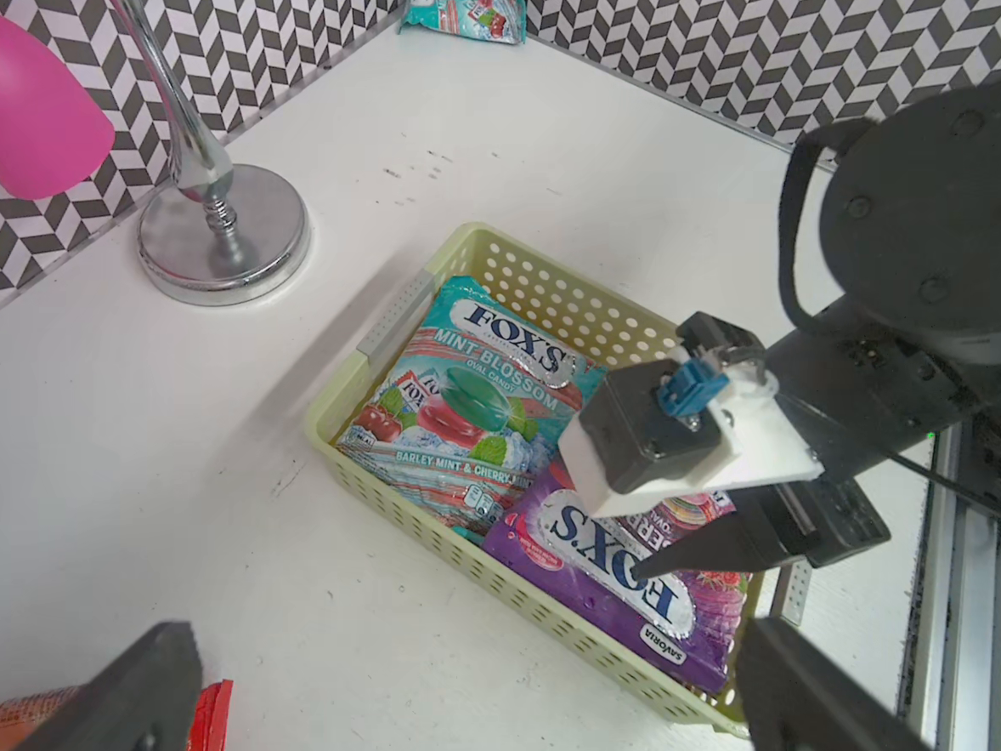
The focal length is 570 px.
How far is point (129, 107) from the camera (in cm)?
50.5
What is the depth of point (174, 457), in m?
0.415
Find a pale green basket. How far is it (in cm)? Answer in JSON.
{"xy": [558, 299], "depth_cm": 44.2}
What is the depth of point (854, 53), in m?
0.618
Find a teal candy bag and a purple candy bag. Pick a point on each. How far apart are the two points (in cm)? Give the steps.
Teal candy bag: pixel (468, 8), depth ~ 69.7 cm
Purple candy bag: pixel (672, 618), depth ~ 31.7 cm
Difference across the image ~ 51.0 cm
Depth difference = 69.7 - 31.7 = 38.0 cm
Straight-line distance = sqrt(difference across the image**2 + depth difference**2) = sqrt(51.0**2 + 38.0**2) = 63.6 cm
